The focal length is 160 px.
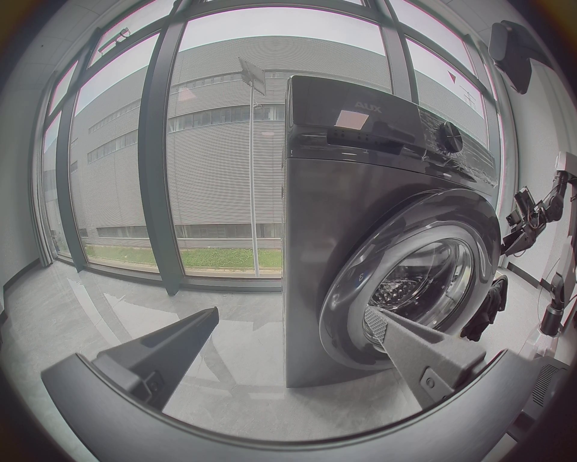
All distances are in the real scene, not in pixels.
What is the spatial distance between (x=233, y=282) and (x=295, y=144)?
981mm

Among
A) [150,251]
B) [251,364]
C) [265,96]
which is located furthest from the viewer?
[150,251]

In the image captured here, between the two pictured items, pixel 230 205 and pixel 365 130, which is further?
pixel 230 205

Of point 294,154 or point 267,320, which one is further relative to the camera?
point 267,320

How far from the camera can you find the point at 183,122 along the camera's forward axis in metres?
0.67

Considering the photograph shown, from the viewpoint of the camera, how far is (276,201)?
86.1cm

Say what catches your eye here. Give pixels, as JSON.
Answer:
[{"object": "tall window", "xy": [210, 151]}]

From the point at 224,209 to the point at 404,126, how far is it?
874 mm

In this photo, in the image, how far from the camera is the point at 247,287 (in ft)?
3.11

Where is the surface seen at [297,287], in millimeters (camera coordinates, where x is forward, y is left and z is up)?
(252, -16, -95)

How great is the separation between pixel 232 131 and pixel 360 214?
0.82m

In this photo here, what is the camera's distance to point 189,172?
77.3 cm

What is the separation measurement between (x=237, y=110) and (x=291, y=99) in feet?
2.50

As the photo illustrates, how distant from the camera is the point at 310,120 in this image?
16.5 cm

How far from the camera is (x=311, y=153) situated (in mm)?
186

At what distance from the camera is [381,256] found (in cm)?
20.7

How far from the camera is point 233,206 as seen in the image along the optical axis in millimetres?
856

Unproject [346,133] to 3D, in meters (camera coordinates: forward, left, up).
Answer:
(0.173, -0.074, 0.124)
